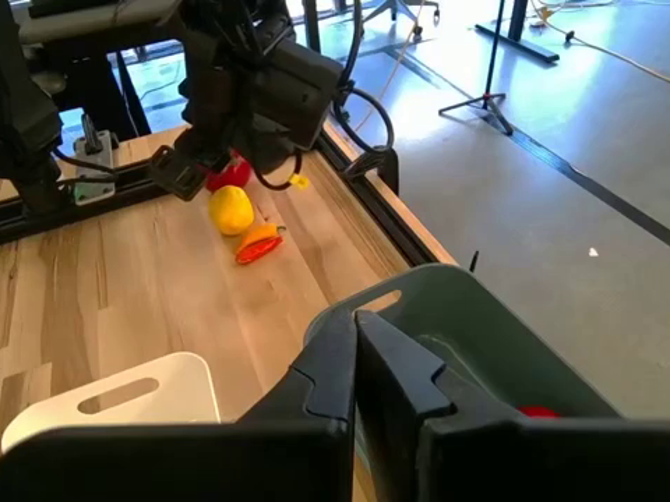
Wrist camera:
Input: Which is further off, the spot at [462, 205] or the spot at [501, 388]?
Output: the spot at [462, 205]
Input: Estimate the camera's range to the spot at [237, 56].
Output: approximately 35 centimetres
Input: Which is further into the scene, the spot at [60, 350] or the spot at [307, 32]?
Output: the spot at [307, 32]
